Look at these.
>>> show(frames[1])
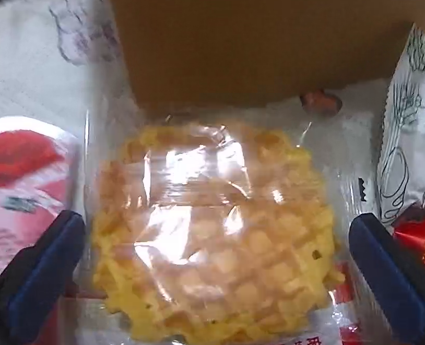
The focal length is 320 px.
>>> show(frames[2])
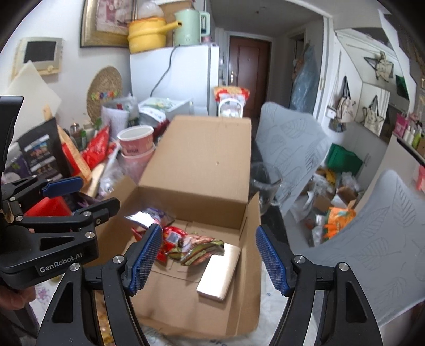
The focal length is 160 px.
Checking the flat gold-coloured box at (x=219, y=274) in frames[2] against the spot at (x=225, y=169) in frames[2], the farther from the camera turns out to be the spot at (x=225, y=169) in frames[2].
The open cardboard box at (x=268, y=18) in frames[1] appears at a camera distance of 90 mm.
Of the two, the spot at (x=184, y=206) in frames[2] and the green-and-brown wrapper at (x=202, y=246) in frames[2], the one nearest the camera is the green-and-brown wrapper at (x=202, y=246) in frames[2].
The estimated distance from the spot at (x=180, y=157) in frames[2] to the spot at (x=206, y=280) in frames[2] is 255 mm.
